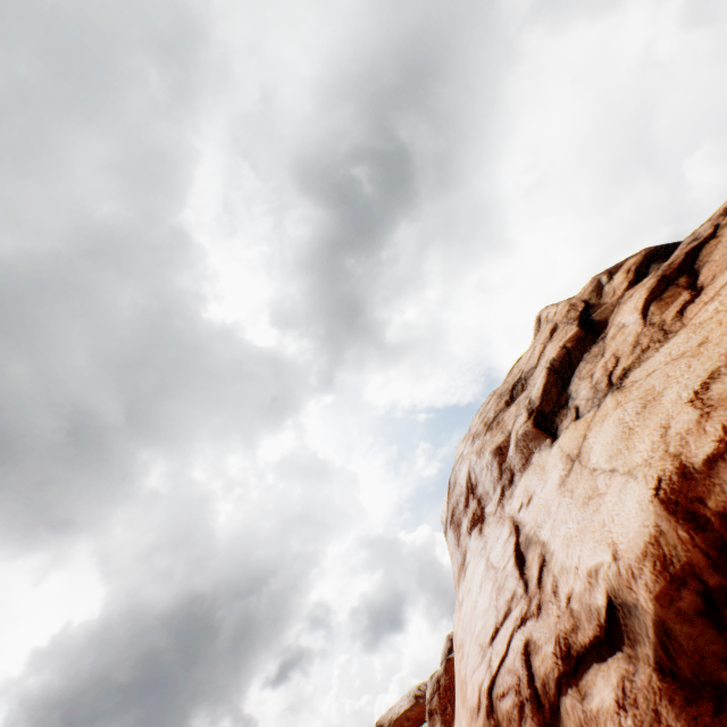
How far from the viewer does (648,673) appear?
4.06m

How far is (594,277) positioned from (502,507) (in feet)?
24.1

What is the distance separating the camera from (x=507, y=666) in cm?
608

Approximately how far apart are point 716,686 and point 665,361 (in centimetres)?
419

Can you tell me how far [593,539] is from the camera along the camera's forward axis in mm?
5285

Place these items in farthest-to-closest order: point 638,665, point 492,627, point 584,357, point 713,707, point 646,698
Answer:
point 584,357
point 492,627
point 638,665
point 646,698
point 713,707

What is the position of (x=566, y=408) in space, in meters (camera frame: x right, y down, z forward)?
(5.13, 1.14, 9.20)

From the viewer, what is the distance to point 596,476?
6031 millimetres

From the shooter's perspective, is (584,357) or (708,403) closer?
(708,403)

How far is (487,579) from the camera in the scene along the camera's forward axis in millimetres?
8586

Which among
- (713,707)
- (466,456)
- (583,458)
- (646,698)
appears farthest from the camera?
(466,456)

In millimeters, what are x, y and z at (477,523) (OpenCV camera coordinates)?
(3460, 4837, 11016)

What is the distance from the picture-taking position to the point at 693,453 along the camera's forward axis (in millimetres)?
4168

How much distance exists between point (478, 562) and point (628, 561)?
6.10 m

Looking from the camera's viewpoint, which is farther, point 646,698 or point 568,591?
point 568,591

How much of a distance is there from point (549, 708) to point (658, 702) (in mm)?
1844

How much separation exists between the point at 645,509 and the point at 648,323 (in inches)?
169

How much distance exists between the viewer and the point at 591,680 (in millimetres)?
4668

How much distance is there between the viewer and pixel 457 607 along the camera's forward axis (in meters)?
10.7

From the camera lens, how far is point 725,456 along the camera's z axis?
384 centimetres

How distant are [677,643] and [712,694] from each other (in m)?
0.43

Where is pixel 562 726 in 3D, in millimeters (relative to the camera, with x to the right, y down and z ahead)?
(2652, 4828, 4836)

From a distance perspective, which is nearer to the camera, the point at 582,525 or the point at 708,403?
the point at 708,403
